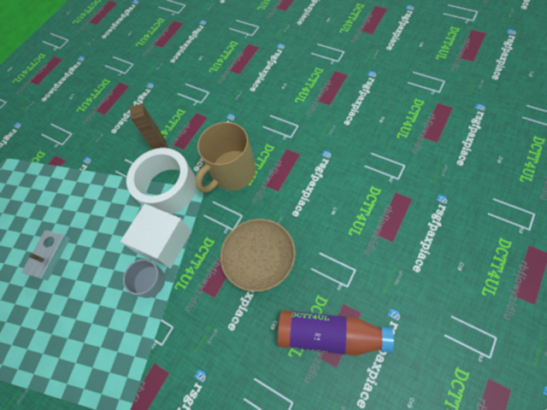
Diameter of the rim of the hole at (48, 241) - 19mm
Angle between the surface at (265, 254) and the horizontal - 0 deg
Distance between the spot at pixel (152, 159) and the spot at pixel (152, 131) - 46mm
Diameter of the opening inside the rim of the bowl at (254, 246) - 103mm
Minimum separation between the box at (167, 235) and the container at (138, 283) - 4mm
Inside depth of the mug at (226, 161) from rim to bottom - 77mm
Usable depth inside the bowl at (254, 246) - 27mm
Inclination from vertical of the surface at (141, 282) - 90 deg
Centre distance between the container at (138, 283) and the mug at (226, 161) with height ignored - 223mm
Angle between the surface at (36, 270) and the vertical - 89 deg
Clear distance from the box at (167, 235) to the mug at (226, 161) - 54mm
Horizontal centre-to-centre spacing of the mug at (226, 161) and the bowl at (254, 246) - 166mm
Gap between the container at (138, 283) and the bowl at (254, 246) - 92mm
